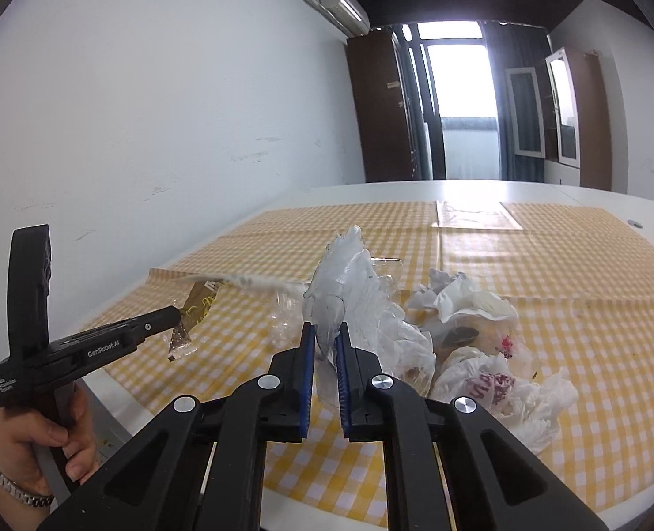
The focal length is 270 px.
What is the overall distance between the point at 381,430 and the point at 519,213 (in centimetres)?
70.0

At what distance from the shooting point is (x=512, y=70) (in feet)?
6.177

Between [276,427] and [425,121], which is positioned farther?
[425,121]

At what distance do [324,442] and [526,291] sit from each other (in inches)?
11.89

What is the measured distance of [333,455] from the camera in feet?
0.523

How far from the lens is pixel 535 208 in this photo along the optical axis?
57.2cm

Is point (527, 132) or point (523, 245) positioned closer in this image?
point (523, 245)

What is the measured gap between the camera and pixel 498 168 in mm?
2831

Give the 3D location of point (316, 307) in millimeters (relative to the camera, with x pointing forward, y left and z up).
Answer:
(117, 5, -18)

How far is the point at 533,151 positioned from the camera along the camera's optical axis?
2.198 meters

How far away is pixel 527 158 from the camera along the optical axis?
2.309 m

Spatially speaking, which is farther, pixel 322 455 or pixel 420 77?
pixel 420 77

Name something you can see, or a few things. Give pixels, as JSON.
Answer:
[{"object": "trash", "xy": [479, 339]}, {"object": "yellow checked cloth", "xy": [590, 295]}, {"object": "crumpled clear bag", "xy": [347, 273]}]

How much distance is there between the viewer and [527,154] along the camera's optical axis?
89.74 inches

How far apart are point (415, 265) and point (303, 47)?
1.651m

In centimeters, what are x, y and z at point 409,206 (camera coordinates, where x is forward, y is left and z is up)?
(71.3, -22.6, 16.3)

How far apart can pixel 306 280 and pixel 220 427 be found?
353 millimetres

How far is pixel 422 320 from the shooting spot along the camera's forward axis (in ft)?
0.795
